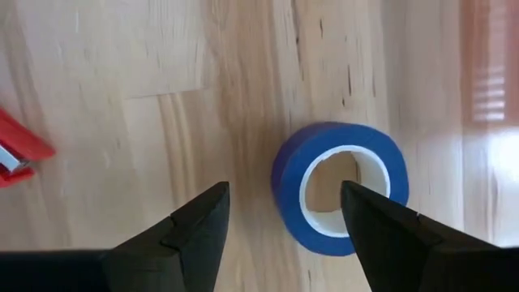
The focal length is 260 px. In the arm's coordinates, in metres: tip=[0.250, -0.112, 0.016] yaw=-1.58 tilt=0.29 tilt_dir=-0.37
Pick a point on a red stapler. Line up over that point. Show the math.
Red stapler: pixel (24, 149)
Where the gripper would land: (288, 189)
Error right in the image ≈ -0.113 m
Error up in the image ≈ 0.017 m
Image right, in the arm's axes = (cos(yaw), sin(yaw)) = (cos(-1.58), sin(-1.58)) = (-0.009, -1.000)
Image up, in the arm's axes = (-sin(yaw), cos(yaw)) = (1.000, -0.009)
Move = error right × image right + error up × image up = -0.113 × (-0.009, -1.000) + 0.017 × (1.000, -0.009) = (0.018, 0.113) m
Target = tip + move = (0.250, -0.112) + (0.018, 0.113) = (0.268, 0.001) m
Distance to move = √(0.018² + 0.113²) = 0.114 m
Lined up to begin with (within 0.02 m)? 0.114 ≥ 0.02, so no
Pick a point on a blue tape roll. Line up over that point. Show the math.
Blue tape roll: pixel (328, 138)
Where the gripper would land: (288, 189)
Error right in the image ≈ 0.017 m
Error up in the image ≈ 0.022 m
Image right, in the arm's axes = (cos(yaw), sin(yaw)) = (cos(-1.58), sin(-1.58)) = (-0.009, -1.000)
Image up, in the arm's axes = (-sin(yaw), cos(yaw)) = (1.000, -0.009)
Move = error right × image right + error up × image up = 0.017 × (-0.009, -1.000) + 0.022 × (1.000, -0.009) = (0.022, -0.017) m
Target = tip + move = (0.250, -0.112) + (0.022, -0.017) = (0.272, -0.129) m
Distance to move = √(0.022² + (-0.017)²) = 0.028 m
Lined up to begin with (within 0.02 m)? 0.028 ≥ 0.02, so no
